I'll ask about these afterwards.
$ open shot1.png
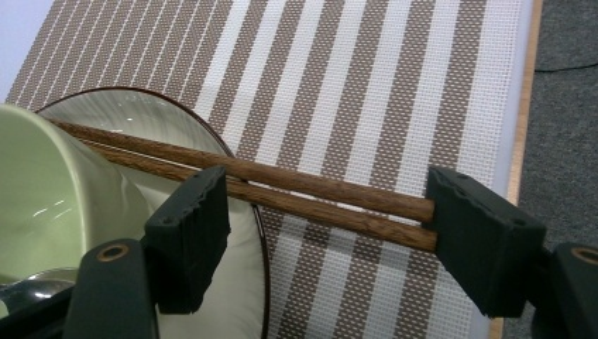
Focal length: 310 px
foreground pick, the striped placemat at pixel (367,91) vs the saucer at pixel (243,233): the saucer
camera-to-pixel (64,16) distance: 220 mm
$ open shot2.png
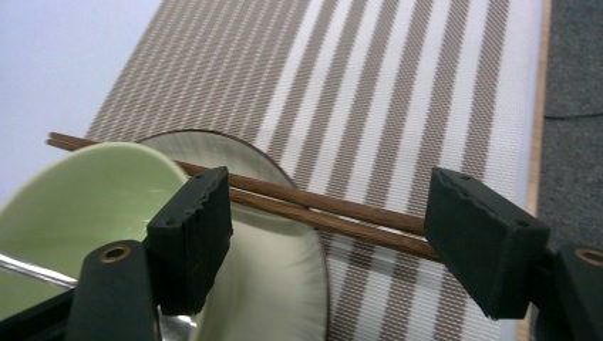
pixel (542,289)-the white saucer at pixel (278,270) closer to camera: pixel (542,289)
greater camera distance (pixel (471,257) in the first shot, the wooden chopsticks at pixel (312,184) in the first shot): the wooden chopsticks at pixel (312,184) in the first shot
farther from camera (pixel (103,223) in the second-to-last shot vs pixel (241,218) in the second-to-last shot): pixel (241,218) in the second-to-last shot
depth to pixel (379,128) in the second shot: 187 mm
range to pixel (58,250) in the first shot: 149 mm
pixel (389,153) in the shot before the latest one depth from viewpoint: 140 mm
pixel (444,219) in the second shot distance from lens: 87 mm
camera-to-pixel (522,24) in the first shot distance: 141 mm
